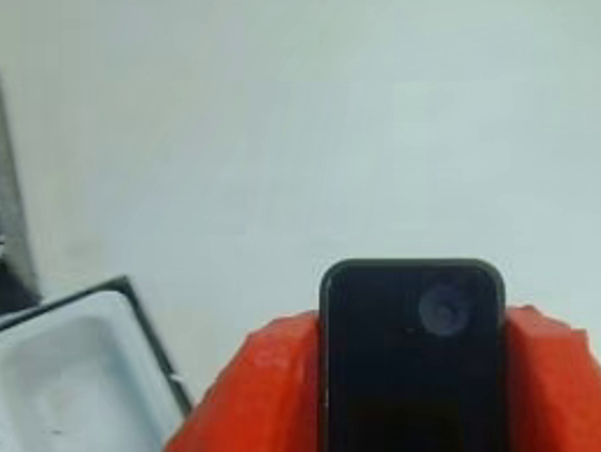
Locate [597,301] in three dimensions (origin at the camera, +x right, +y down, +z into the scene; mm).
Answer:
(92, 22, 207)

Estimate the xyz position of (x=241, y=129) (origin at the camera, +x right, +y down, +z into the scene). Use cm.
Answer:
(-2.0, -3.3, 27.1)

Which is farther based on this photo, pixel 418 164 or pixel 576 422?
pixel 418 164

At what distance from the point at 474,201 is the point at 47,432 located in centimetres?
15.0

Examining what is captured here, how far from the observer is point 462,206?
238mm

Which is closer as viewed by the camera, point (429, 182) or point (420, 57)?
point (429, 182)

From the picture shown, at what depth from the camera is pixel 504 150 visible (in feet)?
0.831

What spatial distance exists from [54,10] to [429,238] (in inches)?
7.41

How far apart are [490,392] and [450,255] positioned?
5.00 inches

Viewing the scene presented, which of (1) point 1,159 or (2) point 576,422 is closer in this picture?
(2) point 576,422

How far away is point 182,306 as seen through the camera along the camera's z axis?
0.221 meters

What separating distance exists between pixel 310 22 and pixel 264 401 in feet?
0.799

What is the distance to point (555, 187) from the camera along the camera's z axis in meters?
0.239

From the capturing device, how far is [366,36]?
0.301 m

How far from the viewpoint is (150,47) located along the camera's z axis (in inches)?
12.01

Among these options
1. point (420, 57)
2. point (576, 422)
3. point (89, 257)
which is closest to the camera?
point (576, 422)

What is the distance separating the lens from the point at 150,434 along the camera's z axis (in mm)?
190

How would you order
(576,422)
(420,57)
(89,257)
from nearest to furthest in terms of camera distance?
1. (576,422)
2. (89,257)
3. (420,57)

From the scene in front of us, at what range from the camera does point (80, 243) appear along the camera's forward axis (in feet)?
0.792

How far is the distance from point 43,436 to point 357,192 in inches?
4.91

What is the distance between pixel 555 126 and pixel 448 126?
3.9cm

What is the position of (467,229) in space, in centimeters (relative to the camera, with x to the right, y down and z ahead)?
(5.5, 0.0, 23.1)

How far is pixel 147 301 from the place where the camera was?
0.733ft
